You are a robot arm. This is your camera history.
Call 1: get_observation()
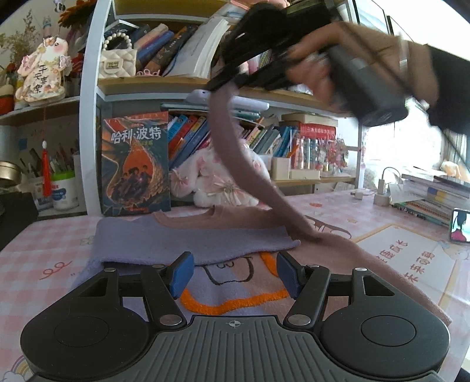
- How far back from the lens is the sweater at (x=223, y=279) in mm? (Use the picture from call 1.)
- about 238 millimeters
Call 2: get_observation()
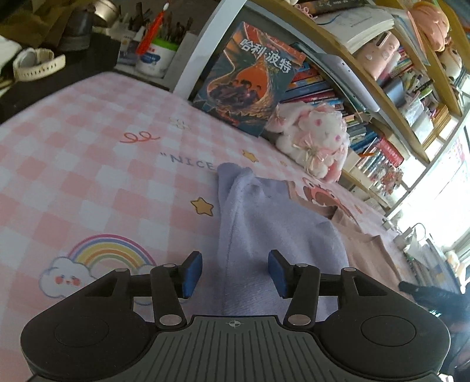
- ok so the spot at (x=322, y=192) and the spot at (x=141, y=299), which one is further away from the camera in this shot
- the spot at (x=322, y=192)
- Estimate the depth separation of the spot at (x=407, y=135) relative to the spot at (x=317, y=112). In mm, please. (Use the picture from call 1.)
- about 686 millimeters
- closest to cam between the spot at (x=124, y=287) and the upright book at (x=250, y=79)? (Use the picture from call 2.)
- the spot at (x=124, y=287)
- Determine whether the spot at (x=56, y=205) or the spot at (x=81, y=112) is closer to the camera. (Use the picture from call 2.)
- the spot at (x=56, y=205)
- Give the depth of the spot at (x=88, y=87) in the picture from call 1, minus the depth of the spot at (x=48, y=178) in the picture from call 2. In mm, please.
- 237 millimeters
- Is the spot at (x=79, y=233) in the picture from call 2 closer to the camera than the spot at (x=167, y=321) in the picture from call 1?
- no
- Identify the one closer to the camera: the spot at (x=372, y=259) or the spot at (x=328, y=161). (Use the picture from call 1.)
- the spot at (x=372, y=259)
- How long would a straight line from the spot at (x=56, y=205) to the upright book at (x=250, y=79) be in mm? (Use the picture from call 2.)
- about 429 millimeters
